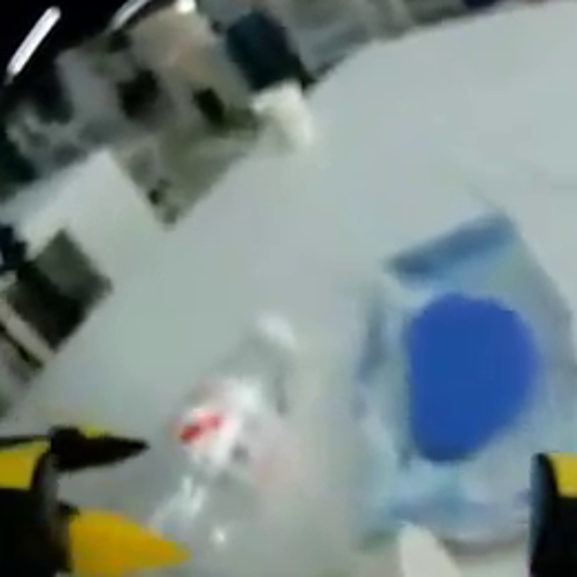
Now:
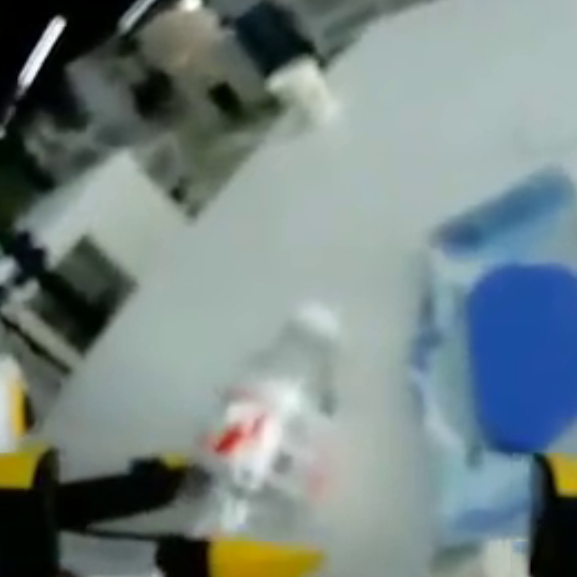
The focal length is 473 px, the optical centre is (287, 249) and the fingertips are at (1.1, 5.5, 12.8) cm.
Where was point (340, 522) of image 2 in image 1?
[285, 506]
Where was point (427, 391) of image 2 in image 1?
[369, 401]
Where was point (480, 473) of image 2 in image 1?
[409, 475]
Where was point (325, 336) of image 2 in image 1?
[283, 346]
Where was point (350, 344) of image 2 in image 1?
[304, 354]
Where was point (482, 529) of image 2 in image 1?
[408, 520]
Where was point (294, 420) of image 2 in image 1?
[250, 418]
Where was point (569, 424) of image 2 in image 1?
[488, 440]
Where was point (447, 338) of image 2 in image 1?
[391, 356]
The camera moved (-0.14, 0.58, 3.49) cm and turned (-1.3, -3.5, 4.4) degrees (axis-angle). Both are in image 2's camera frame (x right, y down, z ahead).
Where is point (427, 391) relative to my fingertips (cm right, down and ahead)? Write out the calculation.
In image 1: (369, 401)
Lens distortion: too large to triangulate
Depth ≈ 22.9 cm
Right of the camera ≈ 7.2 cm
Down from the camera ≈ 7.4 cm
Offset = (right, down, depth) − fingertips = (7.2, 7.4, 22.9) − (1.1, 5.5, 12.8) = (6.1, 1.9, 10.1) cm
If I closed now, would that point be between the fingertips? no
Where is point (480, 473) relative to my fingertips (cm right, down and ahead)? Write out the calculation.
In image 1: (409, 475)
Lens distortion: too large to triangulate
Depth ≈ 17.7 cm
Right of the camera ≈ 8.4 cm
Down from the camera ≈ 9.8 cm
Offset = (right, down, depth) − fingertips = (8.4, 9.8, 17.7) − (1.1, 5.5, 12.8) = (7.3, 4.3, 4.9) cm
If I closed now, would that point be between the fingertips? no
